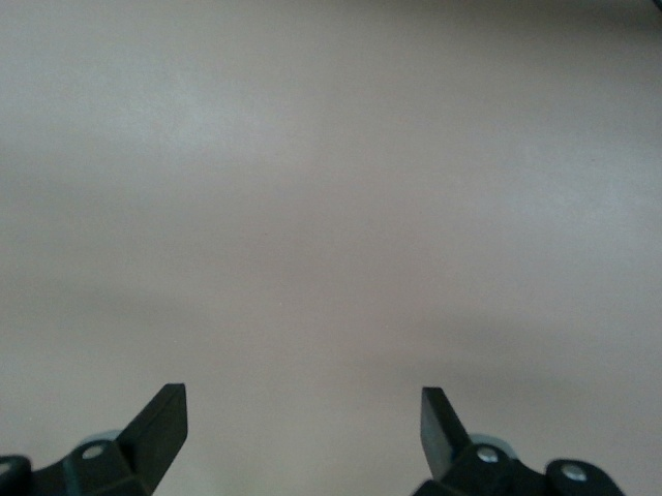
Estimate the real-world distance between the surface at [332, 420] and the surface at [379, 149]. (in mm)
Answer:
About 403 mm apart.
What's the distance to the surface at [273, 386] from the camera position in mm?
Answer:
598 mm or so.
From where this photo was taken, how far away is the surface at [394, 150] in mm?
Answer:
About 550 mm.
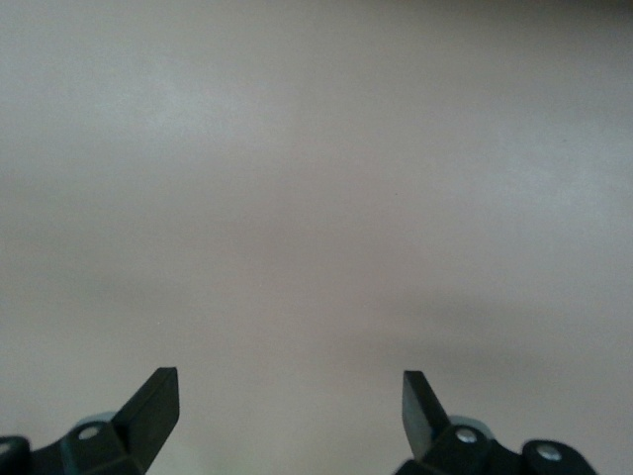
Estimate the real-world distance between the surface at [207, 238] and the surface at [444, 287]. (in mm)
Answer:
About 356 mm apart.
What's the distance to the surface at [319, 185] from the camera position in mm?
Answer:
548 mm or so.
From where this photo was taken, how far away is the surface at [441, 248] in mm?
Answer:
About 554 mm.
